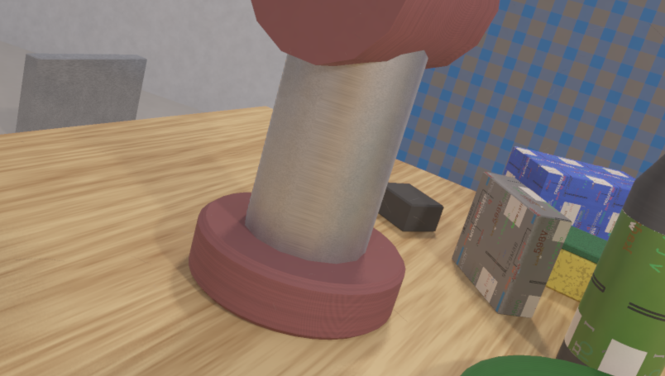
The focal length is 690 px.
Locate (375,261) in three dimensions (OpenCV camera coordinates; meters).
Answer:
(0.026, 0.043, 0.404)

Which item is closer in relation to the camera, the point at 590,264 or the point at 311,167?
the point at 311,167

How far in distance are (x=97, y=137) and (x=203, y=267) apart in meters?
0.25

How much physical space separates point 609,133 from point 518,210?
0.55m

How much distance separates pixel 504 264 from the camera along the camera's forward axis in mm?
469

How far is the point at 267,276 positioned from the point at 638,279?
20.3 centimetres

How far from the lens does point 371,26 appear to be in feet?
1.03

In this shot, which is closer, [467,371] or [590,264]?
[467,371]

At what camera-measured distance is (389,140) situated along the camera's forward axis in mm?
371

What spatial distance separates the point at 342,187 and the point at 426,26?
94mm

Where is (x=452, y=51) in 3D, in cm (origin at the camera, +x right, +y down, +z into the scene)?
(6.7, -7.7, 38.6)

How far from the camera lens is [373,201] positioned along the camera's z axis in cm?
38.4

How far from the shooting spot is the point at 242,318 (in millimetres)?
370

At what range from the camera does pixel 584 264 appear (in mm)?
521

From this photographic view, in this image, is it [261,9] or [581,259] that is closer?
[261,9]

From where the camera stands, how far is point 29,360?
0.29 meters

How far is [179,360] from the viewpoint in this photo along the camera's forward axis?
0.32 m

